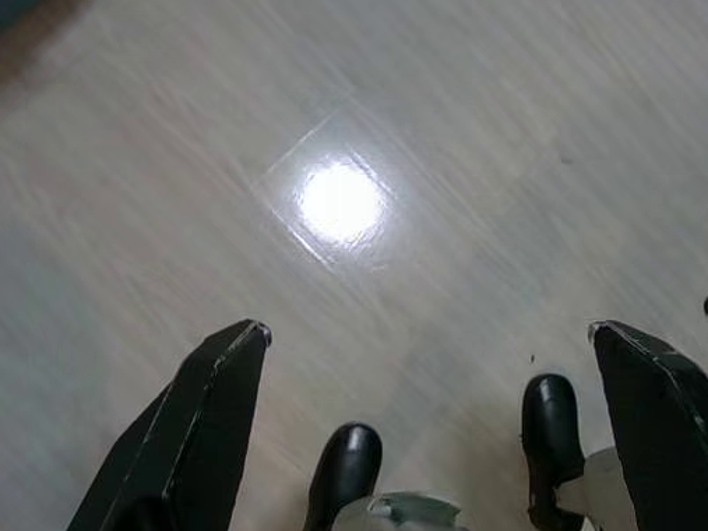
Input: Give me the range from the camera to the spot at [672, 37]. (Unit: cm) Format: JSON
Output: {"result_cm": 82.2}
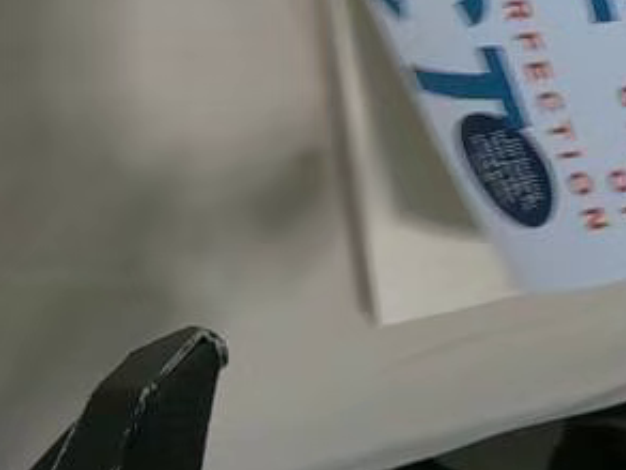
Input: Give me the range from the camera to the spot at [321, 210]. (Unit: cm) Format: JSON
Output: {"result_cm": 27.0}
